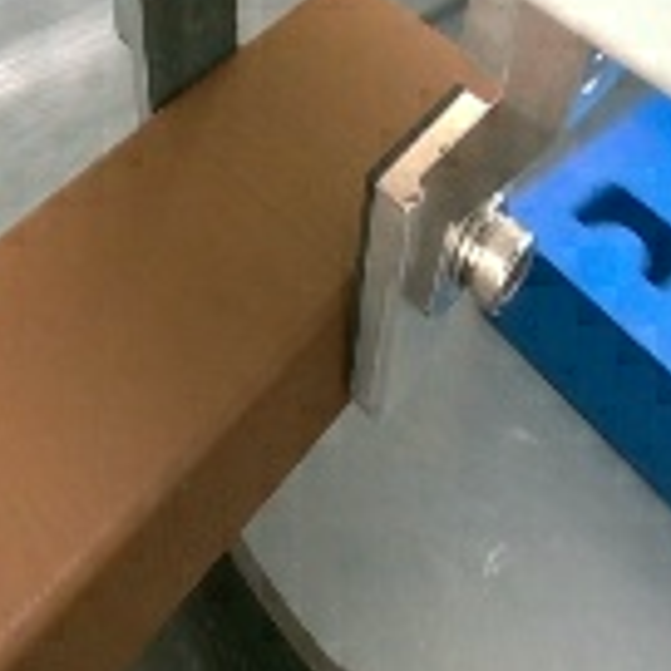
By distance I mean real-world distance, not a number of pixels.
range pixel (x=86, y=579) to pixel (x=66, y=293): 36 mm
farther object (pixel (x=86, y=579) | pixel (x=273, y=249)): pixel (x=273, y=249)
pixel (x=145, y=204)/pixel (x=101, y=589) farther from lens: pixel (x=145, y=204)
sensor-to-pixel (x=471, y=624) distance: 320 mm
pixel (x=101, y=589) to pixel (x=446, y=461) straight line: 281 mm
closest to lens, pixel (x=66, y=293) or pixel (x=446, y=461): pixel (x=66, y=293)
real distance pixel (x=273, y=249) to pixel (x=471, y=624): 231 mm
